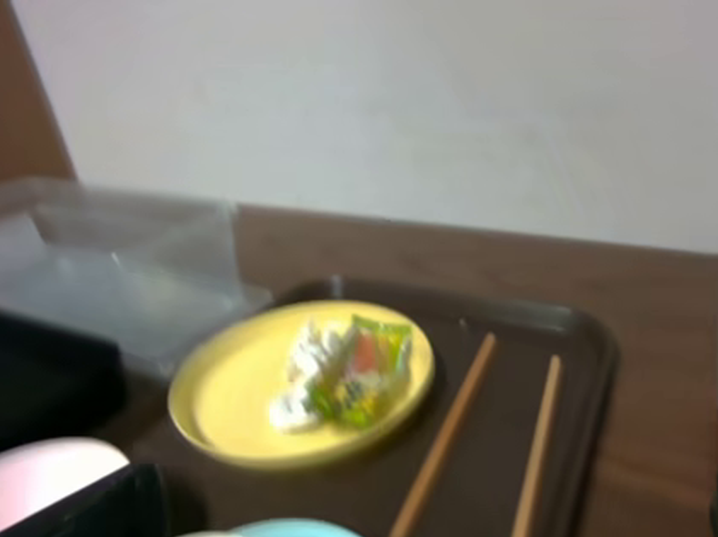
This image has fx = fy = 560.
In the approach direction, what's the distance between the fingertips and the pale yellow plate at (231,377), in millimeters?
About 288 millimeters.

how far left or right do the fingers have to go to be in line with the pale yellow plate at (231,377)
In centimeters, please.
15.2 centimeters left or so.

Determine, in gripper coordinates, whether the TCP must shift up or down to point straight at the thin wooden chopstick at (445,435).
Go down.

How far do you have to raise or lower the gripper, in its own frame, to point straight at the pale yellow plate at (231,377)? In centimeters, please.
The gripper should go 15.5 centimeters down.

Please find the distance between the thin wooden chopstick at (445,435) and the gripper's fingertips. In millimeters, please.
261 millimeters in a straight line.

